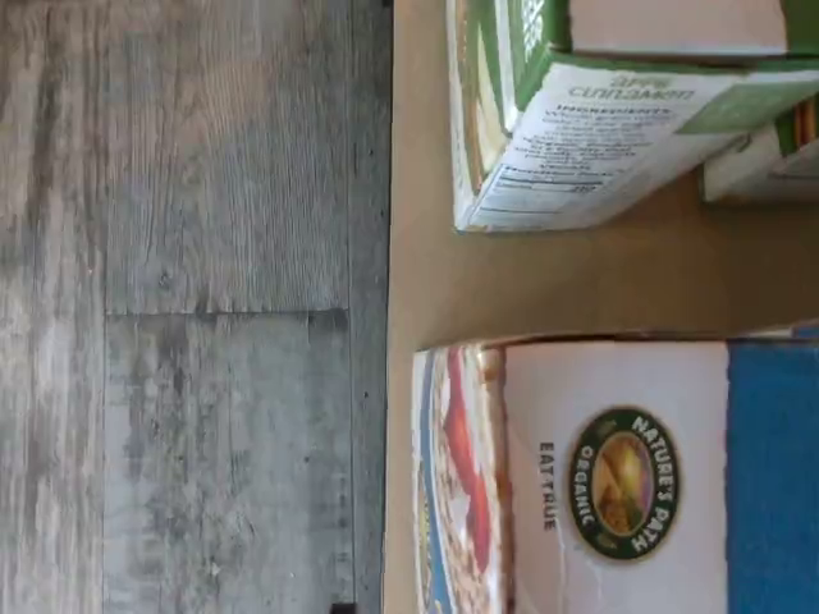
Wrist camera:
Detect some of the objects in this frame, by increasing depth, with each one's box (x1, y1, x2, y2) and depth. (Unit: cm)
white and blue cereal box: [413, 336, 819, 614]; 14.7 cm
green and white box: [448, 0, 819, 232]; 17.6 cm
green and white box: [703, 98, 819, 206]; 28.2 cm

